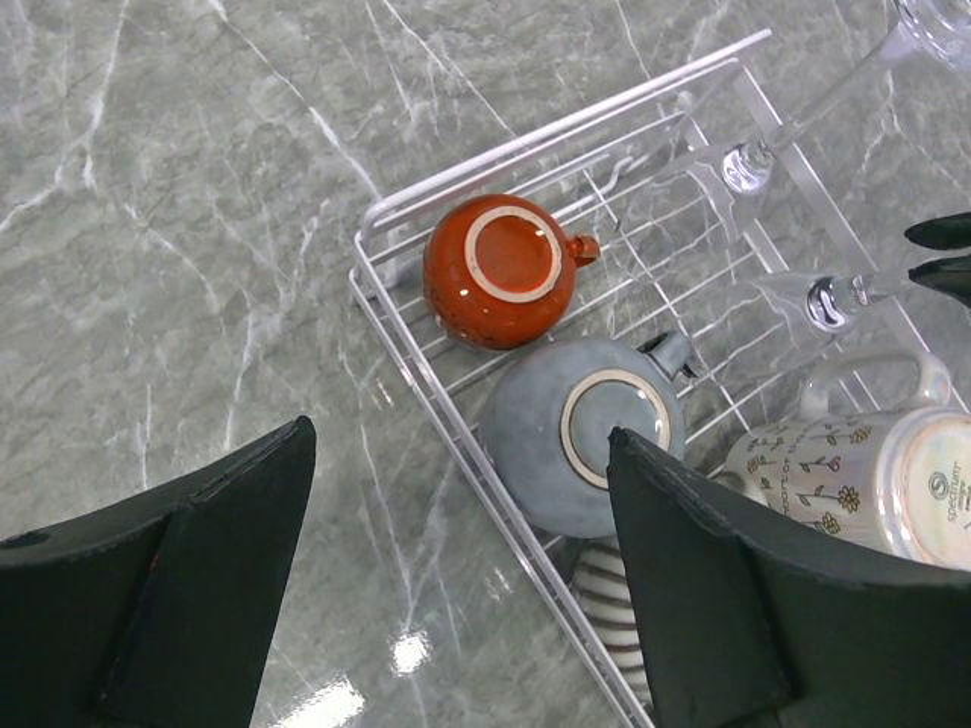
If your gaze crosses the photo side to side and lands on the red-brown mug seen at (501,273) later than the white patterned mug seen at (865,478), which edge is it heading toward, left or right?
Left.
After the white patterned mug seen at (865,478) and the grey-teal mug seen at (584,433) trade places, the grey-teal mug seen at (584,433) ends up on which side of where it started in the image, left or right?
Right.
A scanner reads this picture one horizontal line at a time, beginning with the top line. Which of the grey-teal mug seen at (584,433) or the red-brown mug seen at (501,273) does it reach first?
The red-brown mug.
